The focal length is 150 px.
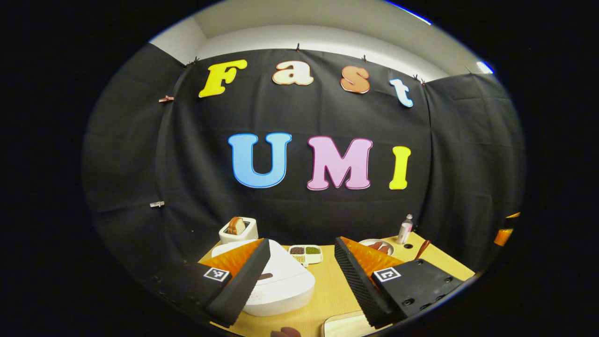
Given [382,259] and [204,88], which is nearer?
[382,259]

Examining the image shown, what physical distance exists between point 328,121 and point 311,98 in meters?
0.169

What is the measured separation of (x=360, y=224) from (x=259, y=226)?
543 millimetres

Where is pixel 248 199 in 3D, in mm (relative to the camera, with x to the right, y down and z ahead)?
(-255, 154, 705)

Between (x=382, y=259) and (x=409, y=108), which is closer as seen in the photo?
(x=382, y=259)

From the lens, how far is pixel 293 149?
712mm

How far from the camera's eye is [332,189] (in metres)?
0.735

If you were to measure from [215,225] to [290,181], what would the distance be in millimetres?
515

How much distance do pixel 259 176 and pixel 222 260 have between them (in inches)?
25.32

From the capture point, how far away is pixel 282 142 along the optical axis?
0.706 meters

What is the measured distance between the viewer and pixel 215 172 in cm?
68.1

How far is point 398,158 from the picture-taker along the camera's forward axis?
28.05 inches

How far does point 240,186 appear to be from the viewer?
2.292 feet

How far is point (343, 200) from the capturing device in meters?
0.735

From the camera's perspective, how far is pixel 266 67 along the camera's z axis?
2.202 feet

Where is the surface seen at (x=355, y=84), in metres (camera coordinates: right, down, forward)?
(0.333, -0.594, 0.703)
